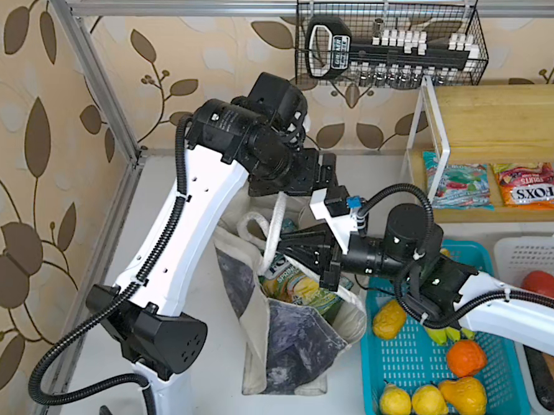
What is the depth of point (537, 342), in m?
0.516
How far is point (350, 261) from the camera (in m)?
0.634
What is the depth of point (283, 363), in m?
0.849
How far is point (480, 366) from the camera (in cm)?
82.5
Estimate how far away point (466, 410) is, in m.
0.774
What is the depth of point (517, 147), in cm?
77.4
